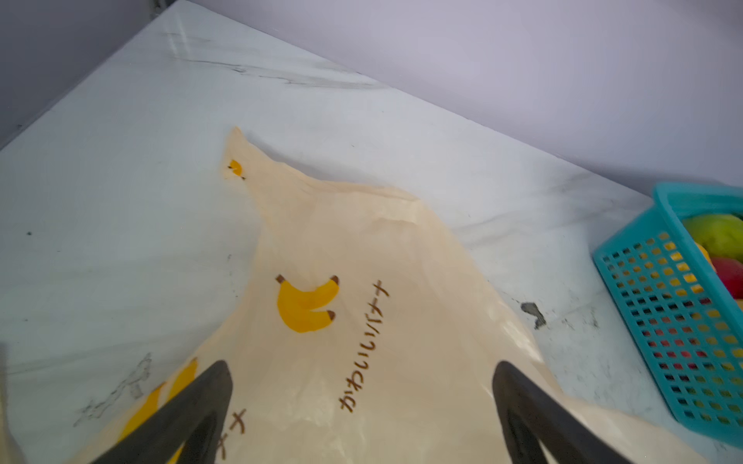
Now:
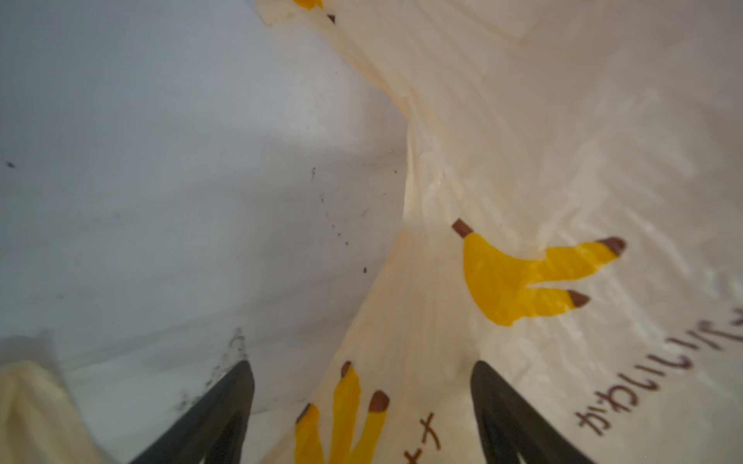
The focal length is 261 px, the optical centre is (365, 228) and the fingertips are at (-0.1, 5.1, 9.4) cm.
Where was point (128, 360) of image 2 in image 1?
[60, 370]
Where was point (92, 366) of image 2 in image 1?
[29, 373]
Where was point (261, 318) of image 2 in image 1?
[167, 346]
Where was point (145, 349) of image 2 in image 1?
[76, 363]
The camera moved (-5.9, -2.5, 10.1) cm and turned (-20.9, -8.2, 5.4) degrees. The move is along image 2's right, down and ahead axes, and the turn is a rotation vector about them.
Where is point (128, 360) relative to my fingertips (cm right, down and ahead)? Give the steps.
Same point in image 1: (60, 370)
Lens distortion: small
Without the rotation = (60, 370) rotated by (20.9, 8.2, -5.4) degrees = (171, 273)
Parallax in y = 273 - 360 = -87 px
Pixels from centre = 273 - 228 = 45 px
Depth = (focal length * move down - pixels from centre * move ahead) / parallax = (261 * (-2.5) - 45 * 10.1) / (-87) = (-652.5 - 454.5) / (-87) = -1107 / (-87) = 12.7 cm
Right of the camera: about -11.5 cm
Down from the camera: about 6.1 cm
Offset = (right, down, depth) - fingertips = (-11.5, 6.1, 12.7) - (-0.1, 5.1, 9.4) = (-11.4, 1.0, 3.3) cm
Between the fingers? no
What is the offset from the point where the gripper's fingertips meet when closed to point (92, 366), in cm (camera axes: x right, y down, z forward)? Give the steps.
Same point in image 1: (29, 373)
Lens distortion: small
Without the rotation = (29, 373) rotated by (20.9, 8.2, -5.4) degrees = (151, 275)
Parallax in y = 275 - 366 = -91 px
Pixels from centre = 275 - 228 = 47 px
Depth = (focal length * move down - pixels from centre * move ahead) / parallax = (261 * (-2.5) - 47 * 10.1) / (-91) = (-652.5 - 474.7) / (-91) = -1127.2 / (-91) = 12.4 cm
Right of the camera: about -13.0 cm
Down from the camera: about 6.2 cm
Offset = (right, down, depth) - fingertips = (-13.0, 6.2, 12.4) - (-0.1, 5.1, 9.4) = (-12.9, 1.1, 3.0) cm
Between the fingers? no
